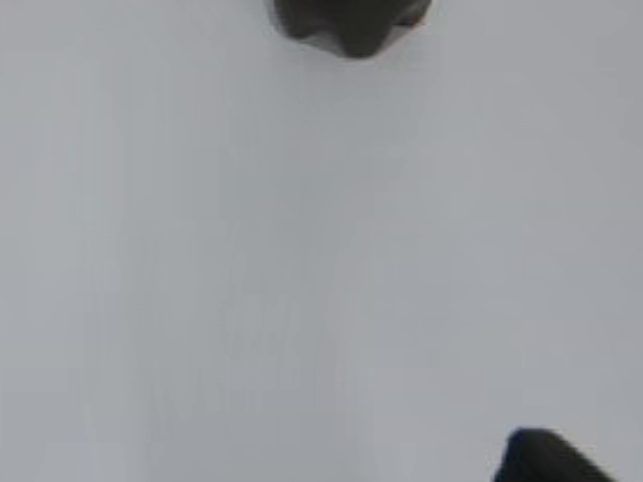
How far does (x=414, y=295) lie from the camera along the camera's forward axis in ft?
1.10

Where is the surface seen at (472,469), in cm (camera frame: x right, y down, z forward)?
(3.9, 6.0, 30.1)

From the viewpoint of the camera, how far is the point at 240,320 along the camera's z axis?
1.075ft

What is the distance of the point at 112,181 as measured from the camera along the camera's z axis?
0.36m

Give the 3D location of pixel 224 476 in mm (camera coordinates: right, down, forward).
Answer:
(-26, 62, 297)

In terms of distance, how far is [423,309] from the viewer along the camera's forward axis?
33.3 centimetres

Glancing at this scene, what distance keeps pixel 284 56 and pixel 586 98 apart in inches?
4.03

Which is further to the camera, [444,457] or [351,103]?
[351,103]

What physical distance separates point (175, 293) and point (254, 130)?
71 millimetres

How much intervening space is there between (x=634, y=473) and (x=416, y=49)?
0.17m

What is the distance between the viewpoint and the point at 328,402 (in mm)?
312

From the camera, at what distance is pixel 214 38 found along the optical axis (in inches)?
15.95

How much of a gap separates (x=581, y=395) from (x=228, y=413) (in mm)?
96

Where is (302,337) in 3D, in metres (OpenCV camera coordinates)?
(-0.005, 0.028, 0.325)

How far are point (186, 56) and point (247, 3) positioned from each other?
0.04 m

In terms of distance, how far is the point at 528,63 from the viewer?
1.314ft

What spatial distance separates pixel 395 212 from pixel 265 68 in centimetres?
7.7

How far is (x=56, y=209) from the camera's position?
0.35m

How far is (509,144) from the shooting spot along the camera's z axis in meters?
0.38

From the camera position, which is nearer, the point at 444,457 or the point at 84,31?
the point at 444,457
